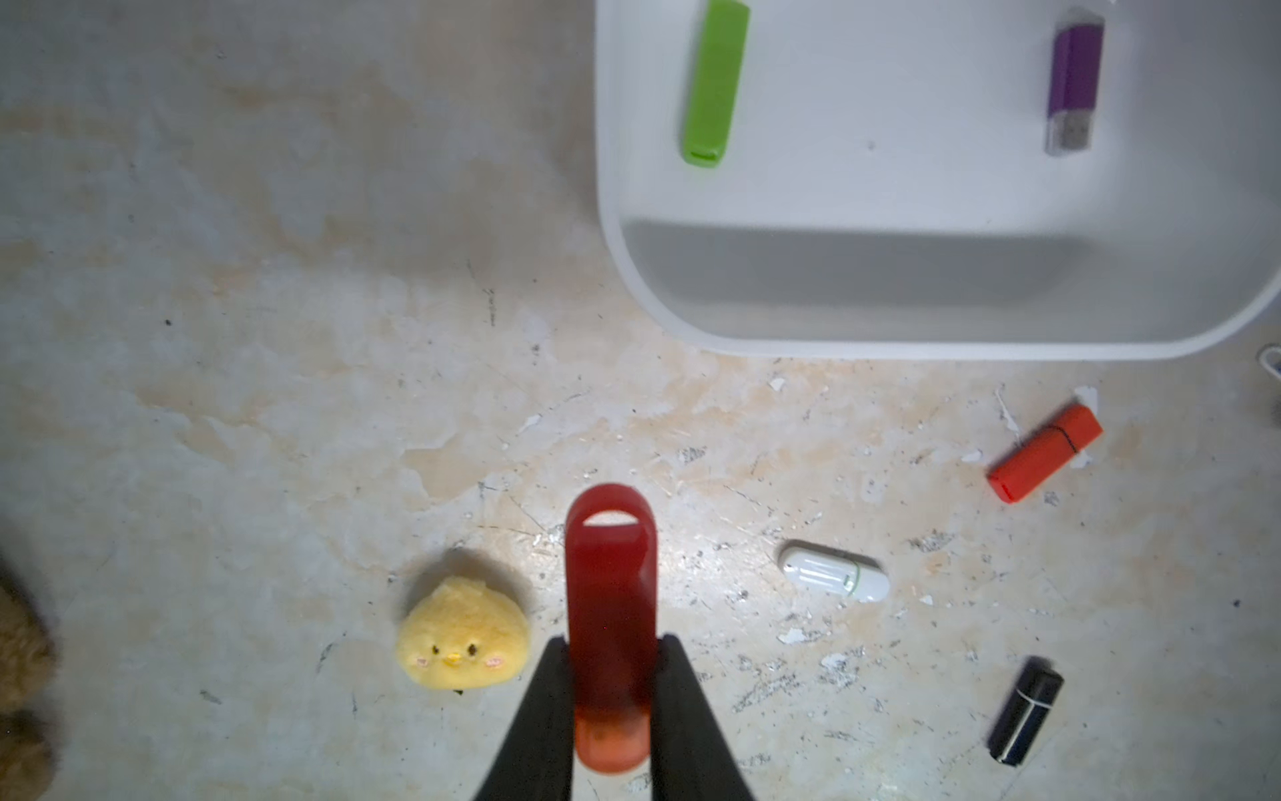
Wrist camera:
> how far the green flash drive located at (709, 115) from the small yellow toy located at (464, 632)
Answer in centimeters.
Around 23.7 cm, point to point.
